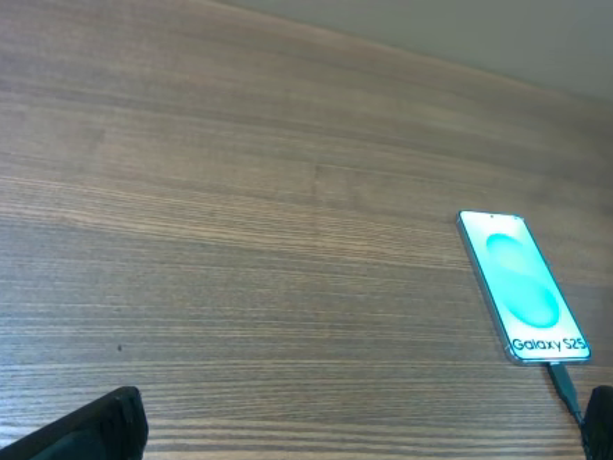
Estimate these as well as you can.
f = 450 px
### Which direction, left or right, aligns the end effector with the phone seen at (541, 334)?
Right

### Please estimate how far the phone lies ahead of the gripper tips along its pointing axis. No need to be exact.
20 centimeters

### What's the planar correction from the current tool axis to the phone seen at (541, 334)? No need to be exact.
Right 13 centimeters, then down 13 centimeters

